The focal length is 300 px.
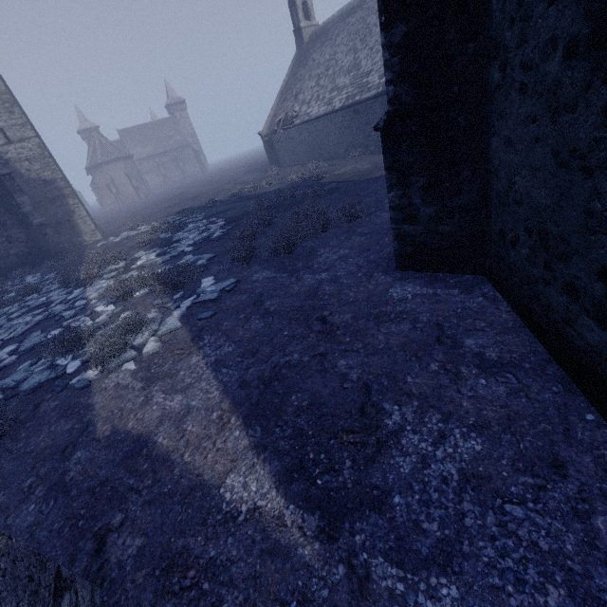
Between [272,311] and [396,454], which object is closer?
[396,454]

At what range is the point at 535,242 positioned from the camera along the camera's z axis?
2793 mm

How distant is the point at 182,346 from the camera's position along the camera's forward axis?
507cm

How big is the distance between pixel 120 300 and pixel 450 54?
27.6 feet

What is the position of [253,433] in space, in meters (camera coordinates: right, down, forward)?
(-0.51, 1.34, 3.12)

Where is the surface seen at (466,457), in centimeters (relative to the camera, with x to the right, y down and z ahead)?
(126, 119, 235)

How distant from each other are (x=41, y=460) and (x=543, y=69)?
6.33 metres

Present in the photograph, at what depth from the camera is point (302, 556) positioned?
2.11 meters

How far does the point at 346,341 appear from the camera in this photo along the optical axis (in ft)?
13.0

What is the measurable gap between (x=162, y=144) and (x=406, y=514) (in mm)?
82416

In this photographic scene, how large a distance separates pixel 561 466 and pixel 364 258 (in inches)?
172

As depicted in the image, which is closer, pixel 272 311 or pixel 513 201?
pixel 513 201

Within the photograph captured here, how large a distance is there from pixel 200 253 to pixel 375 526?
925cm

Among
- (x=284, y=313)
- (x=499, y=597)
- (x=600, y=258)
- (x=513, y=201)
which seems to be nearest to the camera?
(x=499, y=597)

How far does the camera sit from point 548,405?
8.21 feet

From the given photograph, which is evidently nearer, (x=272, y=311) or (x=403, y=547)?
(x=403, y=547)

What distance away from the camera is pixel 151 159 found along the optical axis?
67.3m

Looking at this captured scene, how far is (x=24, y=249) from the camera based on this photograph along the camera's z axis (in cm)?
1752

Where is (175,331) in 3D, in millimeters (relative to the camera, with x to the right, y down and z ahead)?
(-2364, 519, 5625)

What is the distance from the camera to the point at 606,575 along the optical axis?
1.64 meters

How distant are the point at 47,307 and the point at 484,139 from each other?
1210cm

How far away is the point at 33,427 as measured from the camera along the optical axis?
4.34m

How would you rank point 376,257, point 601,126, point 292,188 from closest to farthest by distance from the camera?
1. point 601,126
2. point 376,257
3. point 292,188
